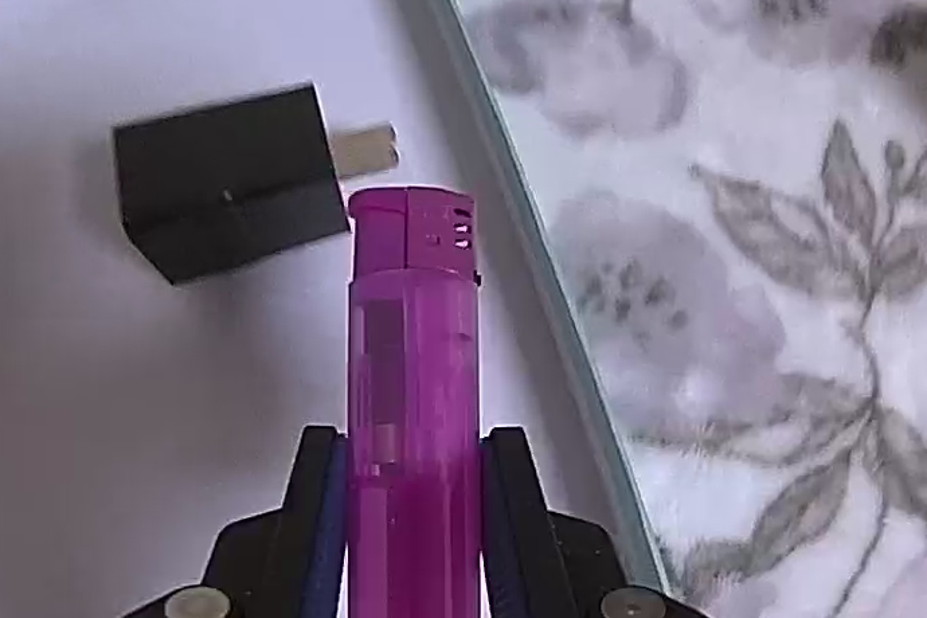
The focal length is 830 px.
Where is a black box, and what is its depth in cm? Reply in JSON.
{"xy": [235, 182], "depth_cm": 18.5}
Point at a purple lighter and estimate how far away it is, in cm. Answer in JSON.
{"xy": [414, 261], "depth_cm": 12.5}
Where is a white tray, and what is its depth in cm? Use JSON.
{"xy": [101, 413], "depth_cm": 21.1}
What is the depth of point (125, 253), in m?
0.23
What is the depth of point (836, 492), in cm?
18.2
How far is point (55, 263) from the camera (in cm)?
22.8
